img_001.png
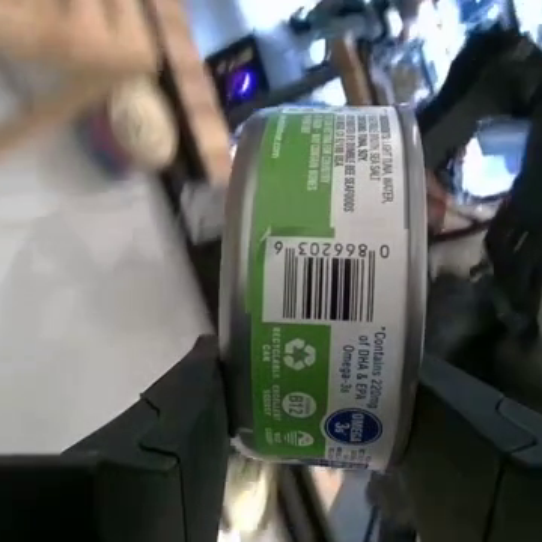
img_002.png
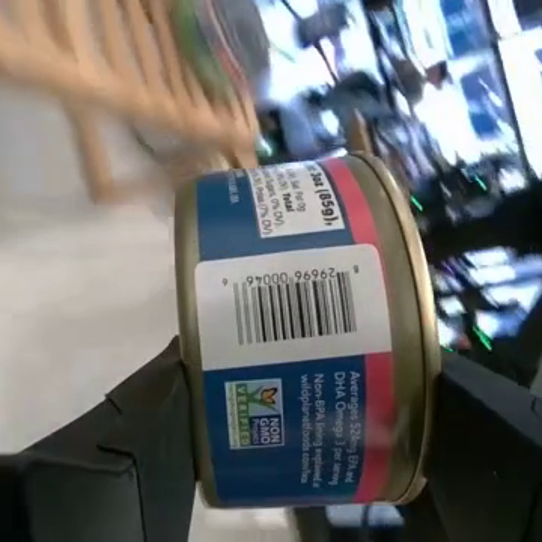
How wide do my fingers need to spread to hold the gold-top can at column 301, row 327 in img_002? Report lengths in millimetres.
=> 44 millimeters
